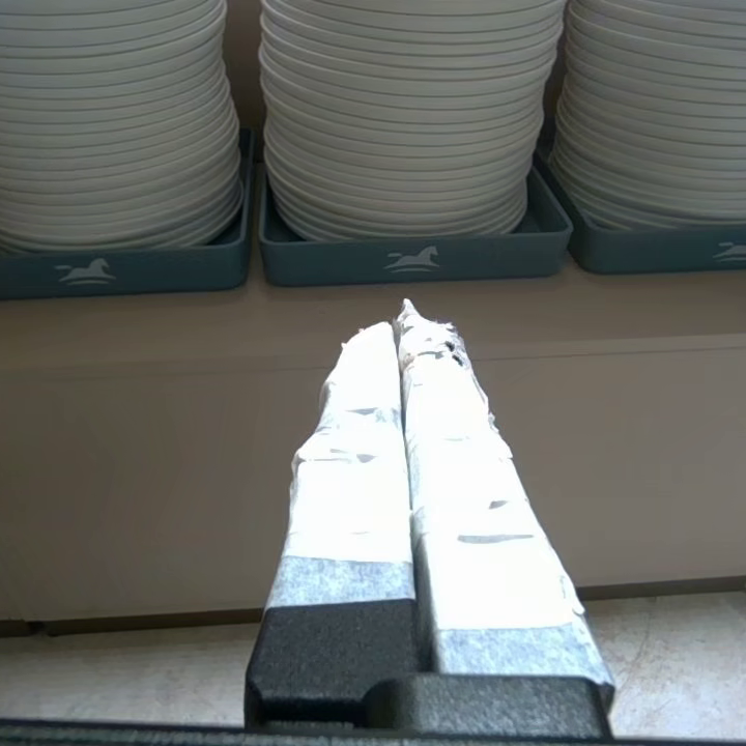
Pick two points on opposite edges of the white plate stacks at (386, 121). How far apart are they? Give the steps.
Real size ≈ 22.0 cm
Edges: (265, 121), (542, 121)
Size in the image = 542 − 265 = 277 px
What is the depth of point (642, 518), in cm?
63.0
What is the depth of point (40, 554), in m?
0.613
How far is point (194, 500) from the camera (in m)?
0.575
